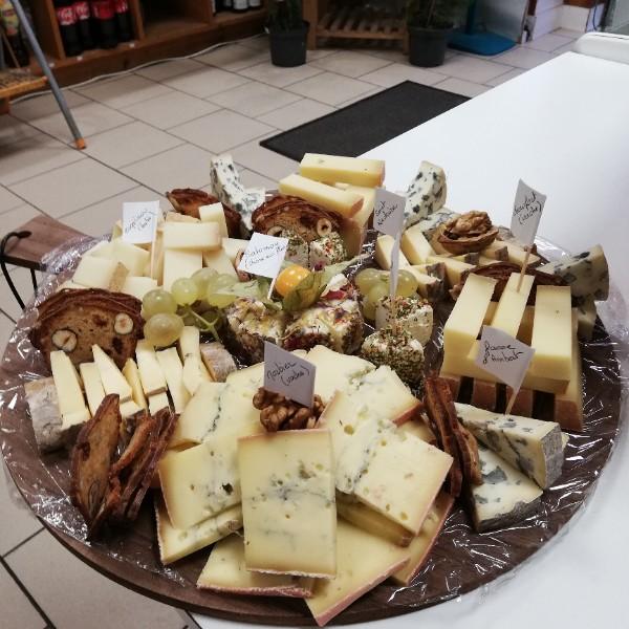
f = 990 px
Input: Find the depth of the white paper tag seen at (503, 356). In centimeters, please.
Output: Estimated at 65.1cm.
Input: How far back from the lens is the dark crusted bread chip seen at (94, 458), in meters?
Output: Roughly 0.638m.
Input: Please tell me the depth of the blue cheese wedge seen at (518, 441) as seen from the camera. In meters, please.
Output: Estimated at 0.633m.
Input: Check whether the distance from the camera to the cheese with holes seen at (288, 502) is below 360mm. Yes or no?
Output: No.
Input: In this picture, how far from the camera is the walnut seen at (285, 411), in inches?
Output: The depth is 24.6in.
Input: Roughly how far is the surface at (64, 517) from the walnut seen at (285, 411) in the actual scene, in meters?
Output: I get 0.158m.
